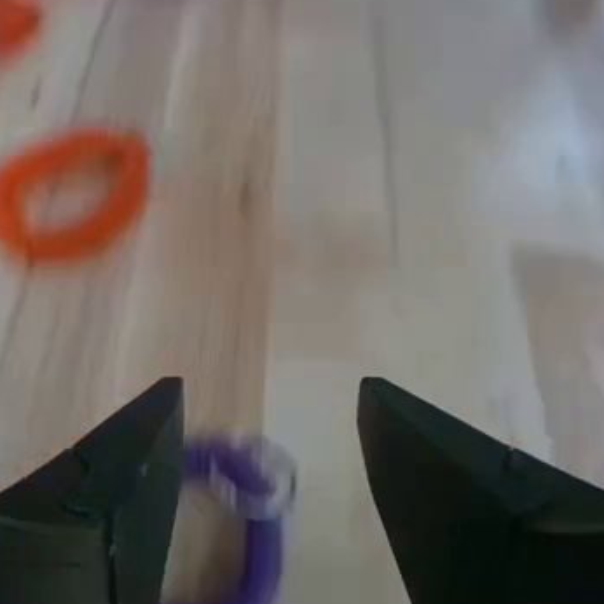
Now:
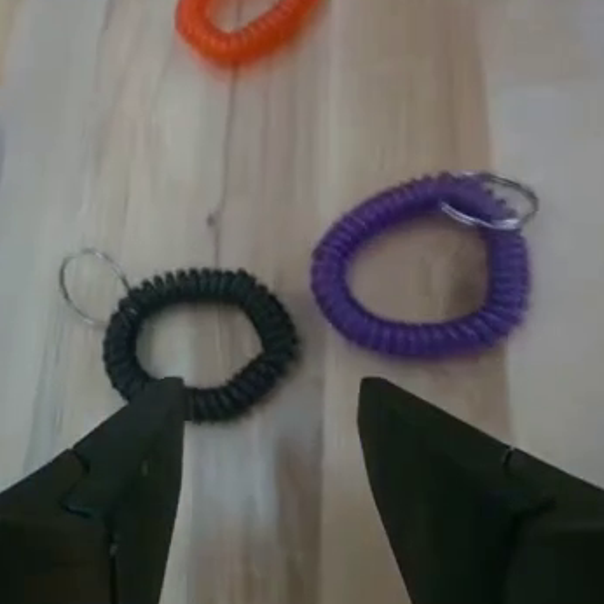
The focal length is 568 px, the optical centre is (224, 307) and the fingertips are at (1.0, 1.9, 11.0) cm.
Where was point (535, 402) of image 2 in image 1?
out of view
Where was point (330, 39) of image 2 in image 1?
[135, 259]
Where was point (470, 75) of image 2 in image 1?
[255, 332]
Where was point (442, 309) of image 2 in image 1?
[194, 593]
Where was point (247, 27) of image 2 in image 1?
[54, 222]
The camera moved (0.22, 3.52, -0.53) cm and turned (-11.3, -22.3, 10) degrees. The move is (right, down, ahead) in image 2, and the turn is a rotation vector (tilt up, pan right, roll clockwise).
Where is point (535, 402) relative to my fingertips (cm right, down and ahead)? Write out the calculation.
In image 1: out of view, so can't triangulate
Depth by eye ≈ 13.6 cm
Right of the camera = (x - centre x) × depth / focal length = (535 - 224) × 13.6 / 568 = 7.4 cm
Down from the camera = (y - centre y) × depth / focal length = (402 - 307) × 13.6 / 568 = 2.3 cm
From the fingertips = (right, down, depth) - fingertips = (7.4, 2.3, 13.6) - (1.0, 1.9, 11.0) = (6.4, 0.4, 2.6) cm
Would the fingertips close on that exact spot? no
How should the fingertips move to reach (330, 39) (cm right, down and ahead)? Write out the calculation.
In image 1: (135, 259)
Lens distortion: small
Without the rotation = (135, 259) rotated by (11.3, 22.3, -10) degrees = (342, 138)
Disparity in y = 138 - 39 = 99 px
Pixels from centre = 138 - 307 = -169 px
Depth = (focal length × move down - pixels from centre × move ahead) / disparity = (568 × 3.52 - (-169) × (-0.53)) / 99 = (1999.36 - 89.57) / 99 = 1909.79 / 99 = 19.3 cm
Right of the camera = (x - centre x) × depth / focal length = (330 - 224) × 19.3 / 568 = 3.6 cm
Down from the camera = (y - centre y) × depth / focal length = (39 - 307) × 19.3 / 568 = -9.1 cm
From the fingertips = (right, down, depth) - fingertips = (3.6, -9.1, 19.3) - (1.0, 1.9, 11.0) = (2.6, -11.0, 8.3) cm
Would the fingertips close on that exact spot? no
